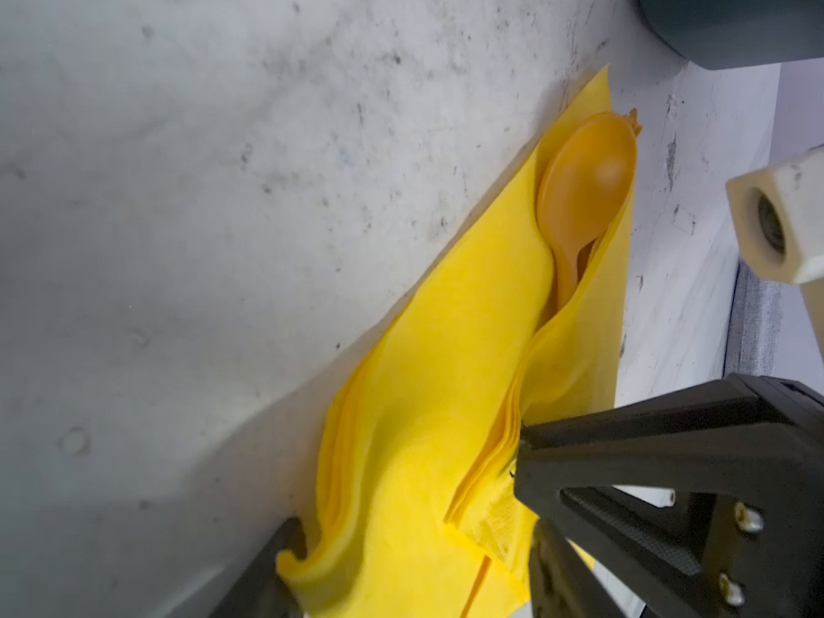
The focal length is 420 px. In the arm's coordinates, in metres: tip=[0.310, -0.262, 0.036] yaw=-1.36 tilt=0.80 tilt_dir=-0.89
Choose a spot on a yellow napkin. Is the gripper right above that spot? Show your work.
Yellow napkin: at (410, 580)
Going straight down, the gripper lands at: (371, 512)
Offset right in the image ≈ 0.015 m
Offset up in the image ≈ -0.027 m
Image right, in the arm's axes = (cos(yaw), sin(yaw)) = (cos(-1.36), sin(-1.36)) = (0.209, -0.978)
Image up, in the arm's axes = (-sin(yaw), cos(yaw)) = (0.978, 0.209)
Move = offset right · image right + offset up · image up = 0.015 · (0.209, -0.978) + (-0.027) · (0.978, 0.209) = (-0.023, -0.020) m
New position = tip + move = (0.310, -0.262) + (-0.023, -0.020) = (0.287, -0.282) m
Length of the move = √((-0.023)² + (-0.020)²) = 0.030 m
Lined up (within 0.02 m)? 0.030 ≥ 0.02, so no
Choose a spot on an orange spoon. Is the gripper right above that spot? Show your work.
Orange spoon: at (586, 183)
Going straight down, the gripper lands at: (371, 512)
Offset right in the image ≈ 0.084 m
Offset up in the image ≈ 0.084 m
Image right, in the arm's axes = (cos(yaw), sin(yaw)) = (cos(-1.36), sin(-1.36)) = (0.209, -0.978)
Image up, in the arm's axes = (-sin(yaw), cos(yaw)) = (0.978, 0.209)
Move = offset right · image right + offset up · image up = 0.084 · (0.209, -0.978) + 0.084 · (0.978, 0.209) = (0.100, -0.065) m
New position = tip + move = (0.310, -0.262) + (0.100, -0.065) = (0.410, -0.327) m
Length of the move = √(0.100² + (-0.065)²) = 0.119 m
Lined up (within 0.02 m)? 0.119 ≥ 0.02, so no
